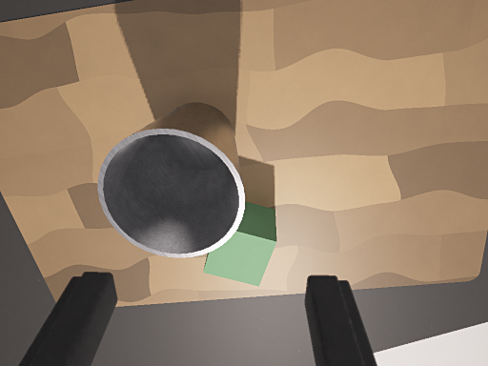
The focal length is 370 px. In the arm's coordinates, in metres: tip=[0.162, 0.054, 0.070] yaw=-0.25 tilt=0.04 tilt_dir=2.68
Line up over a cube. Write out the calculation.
Cube: at (246, 248)
Going straight down, the gripper lands at: (232, 166)
Offset right in the picture: about 0.006 m
Offset up in the picture: about -0.089 m
Picture right, in the arm's axes = (cos(yaw), sin(yaw)) = (cos(-0.25), sin(-0.25)) = (0.969, -0.247)
Picture up, in the arm's axes = (-sin(yaw), cos(yaw)) = (0.247, 0.969)
Move = offset right * picture right + offset up * picture up = 0.006 * (0.969, -0.247) + (-0.089) * (0.247, 0.969) = (-0.016, -0.088) m
Target = tip + move = (0.162, 0.054) + (-0.016, -0.088) = (0.146, -0.034) m
Length of the move = sqrt((-0.016)^2 + (-0.088)^2) = 0.089 m
Already lined up (within 0.02 m)? 0.089 >= 0.02, so no
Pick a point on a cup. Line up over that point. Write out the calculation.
Cup: at (175, 183)
Going straight down, the gripper lands at: (232, 166)
Offset right in the picture: about -0.047 m
Offset up in the picture: about -0.045 m
Picture right, in the arm's axes = (cos(yaw), sin(yaw)) = (cos(-0.25), sin(-0.25)) = (0.969, -0.247)
Picture up, in the arm's axes = (-sin(yaw), cos(yaw)) = (0.247, 0.969)
Move = offset right * picture right + offset up * picture up = -0.047 * (0.969, -0.247) + (-0.045) * (0.247, 0.969) = (-0.057, -0.032) m
Target = tip + move = (0.162, 0.054) + (-0.057, -0.032) = (0.105, 0.022) m
Length of the move = sqrt((-0.057)^2 + (-0.032)^2) = 0.065 m
Already lined up (within 0.02 m)? 0.065 >= 0.02, so no
